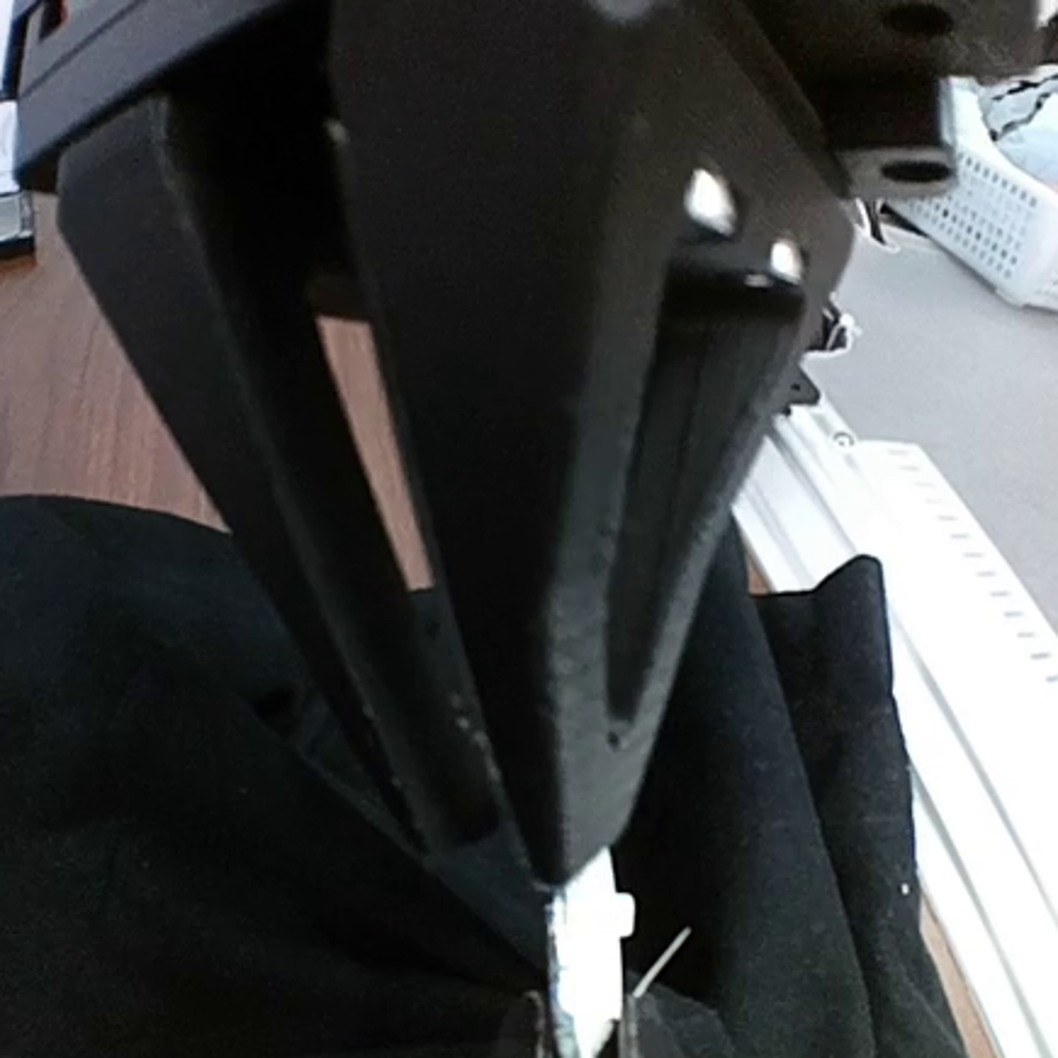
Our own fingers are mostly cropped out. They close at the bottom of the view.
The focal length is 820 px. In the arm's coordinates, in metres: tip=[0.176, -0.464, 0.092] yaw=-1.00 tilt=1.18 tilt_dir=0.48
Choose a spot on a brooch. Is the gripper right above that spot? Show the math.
Brooch: pixel (580, 974)
Going straight down, the gripper lands at: (586, 1034)
Gap right in the image ≈ -0.005 m
Gap up in the image ≈ 0.004 m
Image right, in the arm's axes = (cos(yaw), sin(yaw)) = (cos(-1.00), sin(-1.00)) = (0.540, -0.841)
Image up, in the arm's axes = (-sin(yaw), cos(yaw)) = (0.841, 0.540)
Move = gap right × image right + gap up × image up = -0.005 × (0.540, -0.841) + 0.004 × (0.841, 0.540) = (0.001, 0.006) m
Target = tip + move = (0.176, -0.464) + (0.001, 0.006) = (0.177, -0.458) m
Distance to move = √(0.001² + 0.006²) = 0.006 m
Lined up (within 0.02 m)? 0.006 < 0.02, so yes
